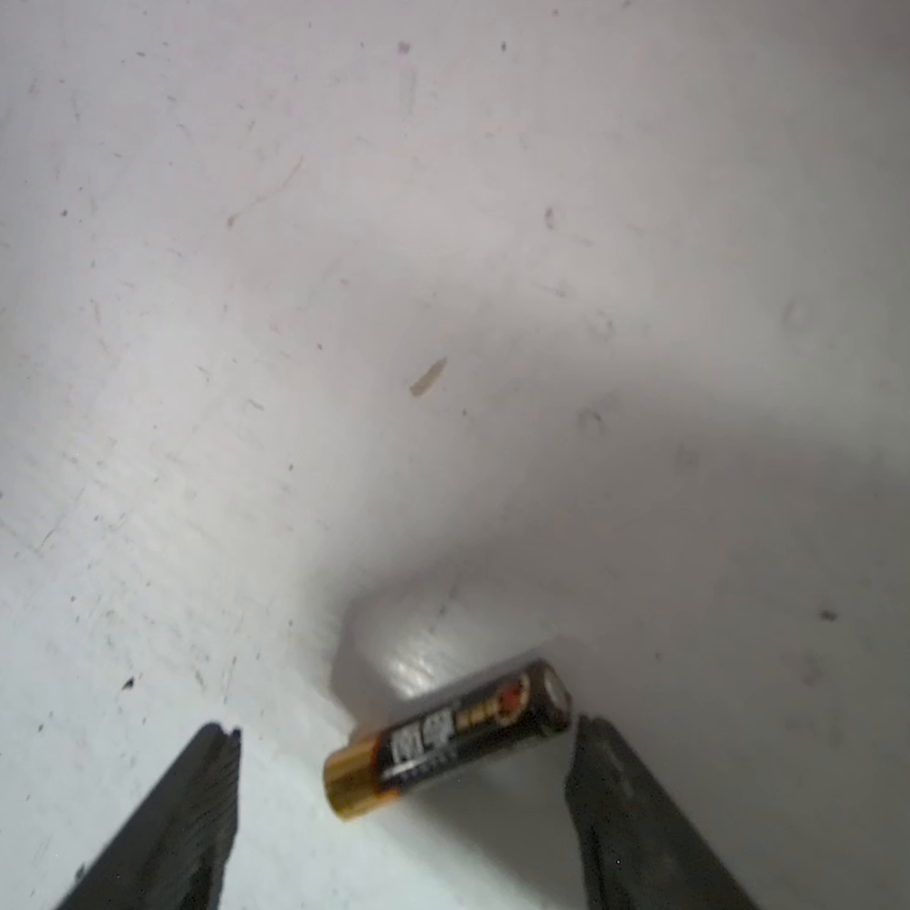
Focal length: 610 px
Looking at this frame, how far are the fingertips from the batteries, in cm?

0.9 centimetres

